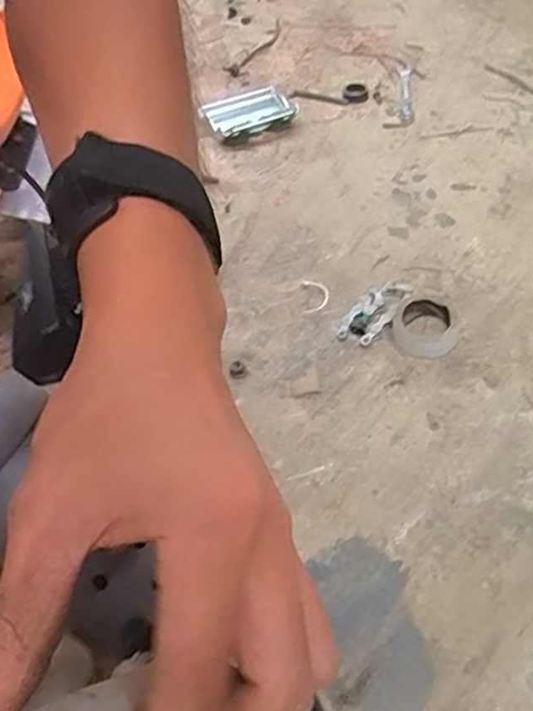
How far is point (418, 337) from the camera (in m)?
0.446
